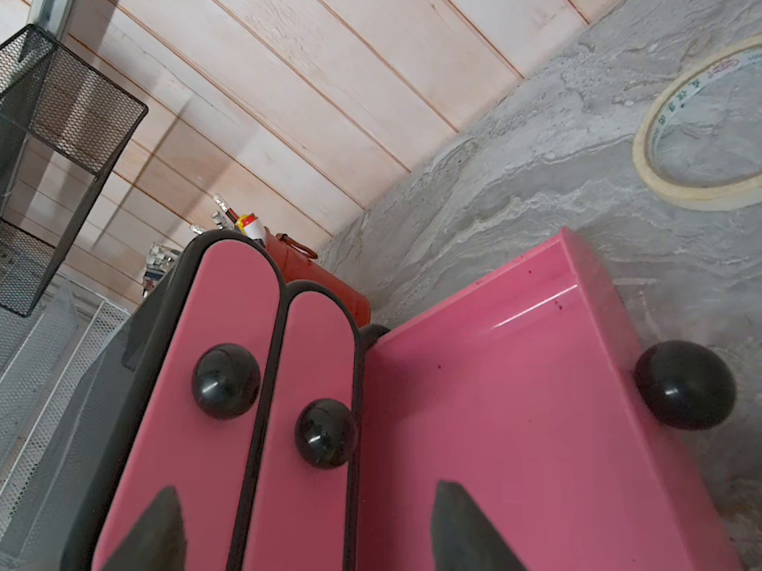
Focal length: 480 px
What's the approach-axis offset to the black knob at (228, 367) from the fingertips? Report lengths in millimeters.
approx. 101 millimetres
Determine whether the black knob at (228, 367) is positioned to the right of the gripper in the frame. Reply YES or NO.
NO
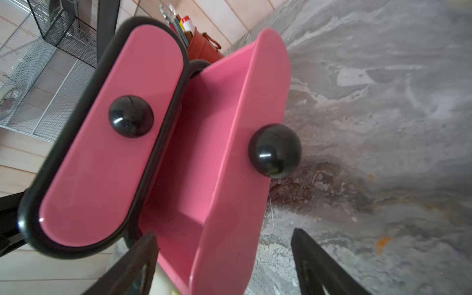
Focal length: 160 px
What's the approach-axis offset to the black knob at (130, 114) from the fingertips? Report lengths in millimeters.
approx. 49 millimetres
Determine whether the black knob at (130, 114) is positioned to the right of the gripper in the frame. Reply YES or NO.
NO
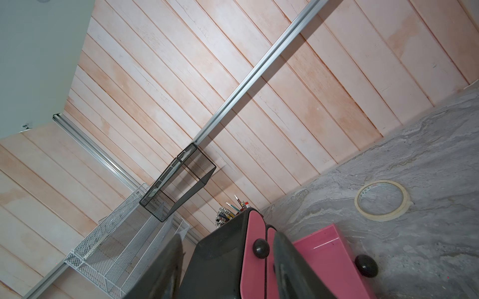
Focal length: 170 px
What's the approach-axis offset to the black knob at (260, 245) from the fingertips? Report lengths in millimeters.
approx. 135 millimetres
Determine whether the black knob at (260, 245) is positioned to the right of the gripper in the frame. Reply YES or NO.
YES
